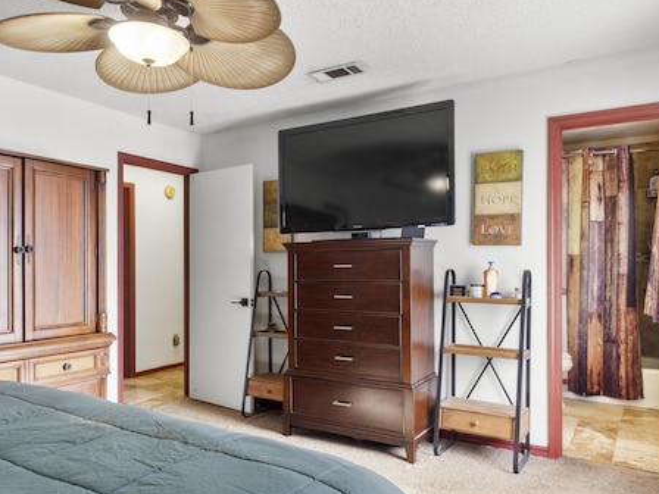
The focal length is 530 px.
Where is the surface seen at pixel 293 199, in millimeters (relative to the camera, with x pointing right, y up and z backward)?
(-271, 349, -3903)

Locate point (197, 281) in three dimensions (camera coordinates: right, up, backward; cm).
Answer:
(-117, -31, -462)

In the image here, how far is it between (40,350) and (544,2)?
10.1ft

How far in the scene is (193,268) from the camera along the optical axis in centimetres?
467

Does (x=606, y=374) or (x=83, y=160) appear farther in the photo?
(x=606, y=374)

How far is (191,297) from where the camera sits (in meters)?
4.67

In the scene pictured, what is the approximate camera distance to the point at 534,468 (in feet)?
10.5

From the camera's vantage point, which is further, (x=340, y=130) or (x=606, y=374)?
(x=606, y=374)

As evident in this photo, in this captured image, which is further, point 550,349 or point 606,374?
point 606,374

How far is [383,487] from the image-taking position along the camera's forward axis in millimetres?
1199

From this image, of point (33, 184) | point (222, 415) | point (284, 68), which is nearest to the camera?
point (284, 68)

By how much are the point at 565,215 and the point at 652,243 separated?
2.20 ft

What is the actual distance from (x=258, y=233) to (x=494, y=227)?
6.44 ft

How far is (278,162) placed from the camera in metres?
3.95

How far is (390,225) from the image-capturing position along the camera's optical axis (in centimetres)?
351

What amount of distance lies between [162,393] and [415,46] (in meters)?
3.68

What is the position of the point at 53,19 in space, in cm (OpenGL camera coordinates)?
(-97, 80, -182)

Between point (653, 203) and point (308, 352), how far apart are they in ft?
11.2

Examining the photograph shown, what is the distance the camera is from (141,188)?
18.5 ft

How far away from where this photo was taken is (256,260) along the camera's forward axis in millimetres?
4568

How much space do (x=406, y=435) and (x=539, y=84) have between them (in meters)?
2.31

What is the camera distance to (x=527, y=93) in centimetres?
349

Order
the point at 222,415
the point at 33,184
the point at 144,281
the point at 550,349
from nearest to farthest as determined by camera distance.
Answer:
the point at 33,184 → the point at 550,349 → the point at 222,415 → the point at 144,281
